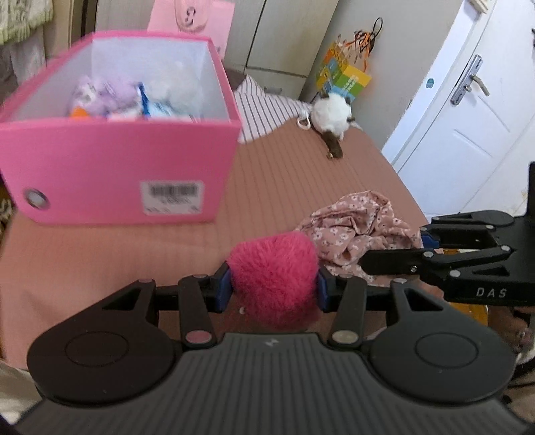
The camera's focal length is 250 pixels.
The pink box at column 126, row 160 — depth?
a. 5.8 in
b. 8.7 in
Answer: a
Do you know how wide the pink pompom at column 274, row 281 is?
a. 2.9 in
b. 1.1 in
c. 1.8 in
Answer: c
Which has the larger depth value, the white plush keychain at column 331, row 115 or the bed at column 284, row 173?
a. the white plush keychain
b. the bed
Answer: a
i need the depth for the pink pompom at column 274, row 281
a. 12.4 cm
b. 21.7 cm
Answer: a
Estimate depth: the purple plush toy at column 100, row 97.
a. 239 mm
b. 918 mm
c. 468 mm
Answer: a
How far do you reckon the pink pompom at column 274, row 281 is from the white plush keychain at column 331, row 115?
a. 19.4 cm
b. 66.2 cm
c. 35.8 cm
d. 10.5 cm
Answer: c
